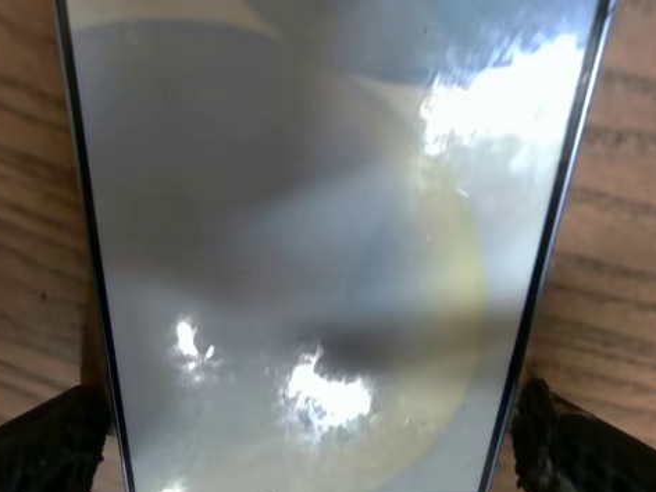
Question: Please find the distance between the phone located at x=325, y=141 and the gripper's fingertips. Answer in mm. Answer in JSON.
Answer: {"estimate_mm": 56}

